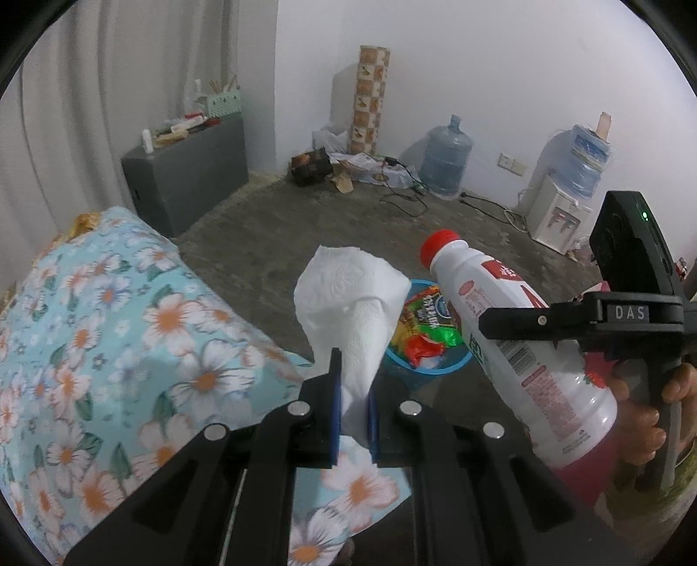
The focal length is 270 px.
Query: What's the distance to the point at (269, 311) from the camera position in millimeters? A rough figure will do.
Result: Roughly 805 millimetres.
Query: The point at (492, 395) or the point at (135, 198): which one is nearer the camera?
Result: The point at (492, 395) is closest.
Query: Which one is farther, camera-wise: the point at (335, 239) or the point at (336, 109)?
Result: The more distant is the point at (336, 109).
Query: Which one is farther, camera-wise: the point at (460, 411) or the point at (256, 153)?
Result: That would be the point at (256, 153).
